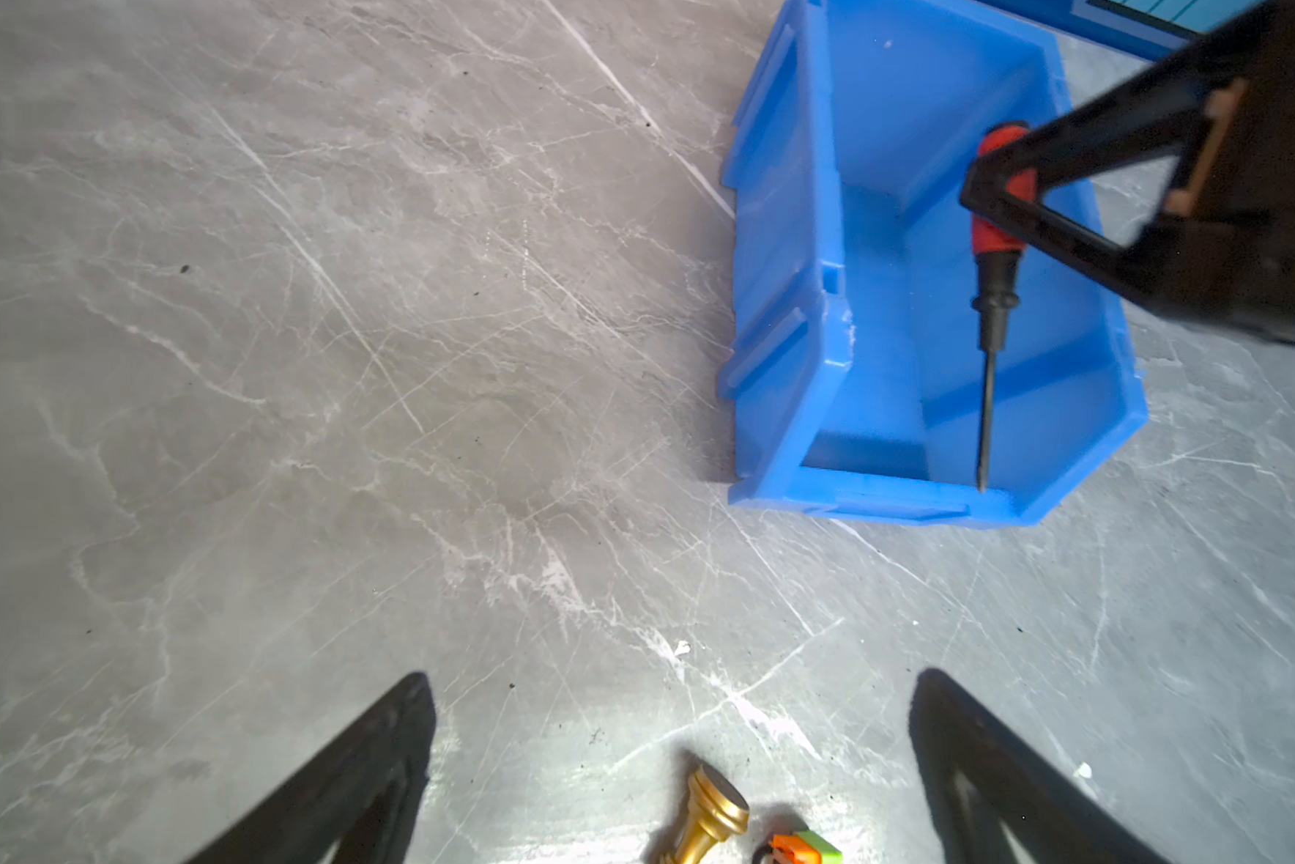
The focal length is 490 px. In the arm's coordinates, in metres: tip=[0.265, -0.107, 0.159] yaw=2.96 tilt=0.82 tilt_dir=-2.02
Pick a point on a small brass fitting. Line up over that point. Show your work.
Small brass fitting: pixel (706, 817)
Spot straight below the gripper: (587, 640)
Gap right in the picture ≈ 0.049 m
Gap up in the picture ≈ -0.062 m
Picture right, in the arm's axes = (cos(yaw), sin(yaw)) = (cos(2.96), sin(2.96)) = (-0.984, 0.181)
Picture up, in the arm's axes = (-sin(yaw), cos(yaw)) = (-0.181, -0.984)
Move = gap right × picture right + gap up × picture up = 0.049 × (-0.984, 0.181) + (-0.062) × (-0.181, -0.984) = (-0.037, 0.070) m
New position = tip + move = (0.265, -0.107) + (-0.037, 0.070) = (0.228, -0.037) m
Distance to move = √((-0.037)² + 0.070²) = 0.079 m
Already lined up (within 0.02 m)? 0.079 ≥ 0.02, so no
